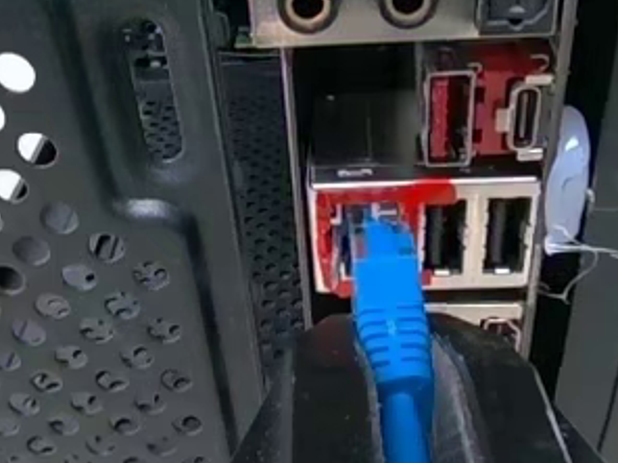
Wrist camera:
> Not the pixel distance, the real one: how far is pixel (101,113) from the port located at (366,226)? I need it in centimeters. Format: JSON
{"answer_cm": 3.7}
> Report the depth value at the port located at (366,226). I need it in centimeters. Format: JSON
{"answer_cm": 11.0}
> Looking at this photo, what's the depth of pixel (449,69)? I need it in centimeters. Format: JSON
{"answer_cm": 10.3}
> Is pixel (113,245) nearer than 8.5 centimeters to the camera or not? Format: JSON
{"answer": false}
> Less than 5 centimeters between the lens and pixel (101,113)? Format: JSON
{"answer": false}
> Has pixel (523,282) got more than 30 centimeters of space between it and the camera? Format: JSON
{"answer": false}
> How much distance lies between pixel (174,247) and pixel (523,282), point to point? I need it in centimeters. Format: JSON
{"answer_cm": 5.0}
